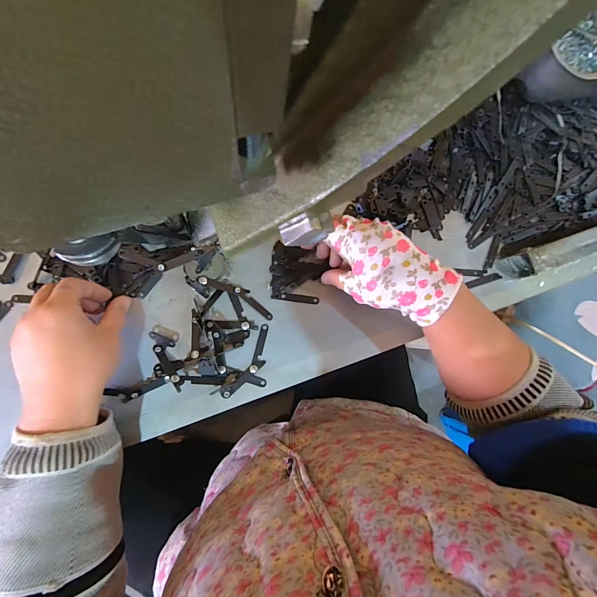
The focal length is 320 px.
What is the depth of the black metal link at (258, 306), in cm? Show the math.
Endpoints: (241, 294), (271, 320)
Actual size ≈ 4.3 cm
Size in pixels = √((271 - 241)² + (320 - 294)²) = 40 px
Depth = focal length × actual size / size in pixels = 320 × 4.3 / 40 = 34.4 cm
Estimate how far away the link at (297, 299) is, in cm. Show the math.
Endpoints: (280, 296), (319, 301)
Actual size ≈ 4.4 cm
Size in pixels = √((319 - 280)² + (301 - 296)²) = 39 px
Depth = focal length × actual size / size in pixels = 320 × 4.4 / 39 = 36.1 cm
